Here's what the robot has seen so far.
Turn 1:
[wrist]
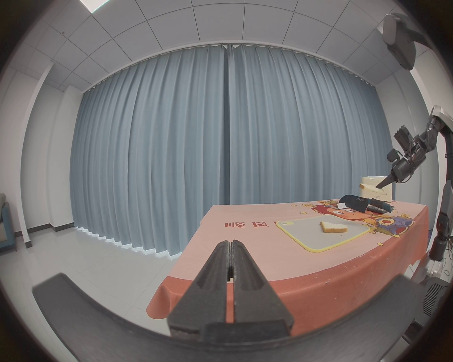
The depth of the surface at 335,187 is 117 centimeters.
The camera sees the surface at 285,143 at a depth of 117 centimeters.
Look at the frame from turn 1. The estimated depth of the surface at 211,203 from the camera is 120 centimeters.
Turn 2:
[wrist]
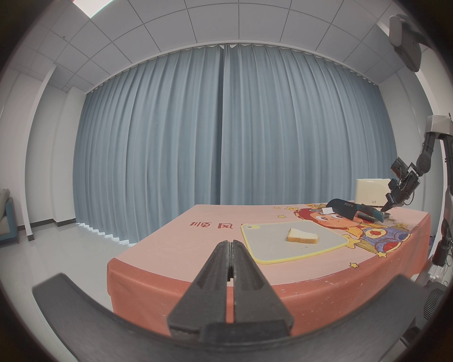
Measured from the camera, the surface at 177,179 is 123 centimeters away.
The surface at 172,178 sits 125 centimeters from the camera.
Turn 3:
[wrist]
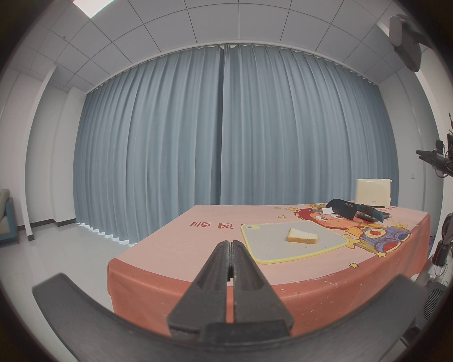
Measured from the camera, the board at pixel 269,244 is 25 centimeters away.
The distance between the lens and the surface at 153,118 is 124 centimeters.
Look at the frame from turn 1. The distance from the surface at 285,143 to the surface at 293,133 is 17 centimeters.
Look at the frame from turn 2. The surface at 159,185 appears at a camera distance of 124 centimeters.
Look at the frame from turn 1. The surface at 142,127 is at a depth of 121 centimeters.
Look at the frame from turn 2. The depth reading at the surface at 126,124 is 126 centimeters.
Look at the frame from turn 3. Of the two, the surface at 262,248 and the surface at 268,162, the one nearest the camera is the surface at 262,248.
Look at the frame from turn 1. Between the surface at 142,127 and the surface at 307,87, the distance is 209 centimeters.
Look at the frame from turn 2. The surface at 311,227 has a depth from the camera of 32 centimeters.
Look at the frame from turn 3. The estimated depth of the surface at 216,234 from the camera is 32 centimeters.
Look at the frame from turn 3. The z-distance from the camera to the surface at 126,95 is 126 centimeters.
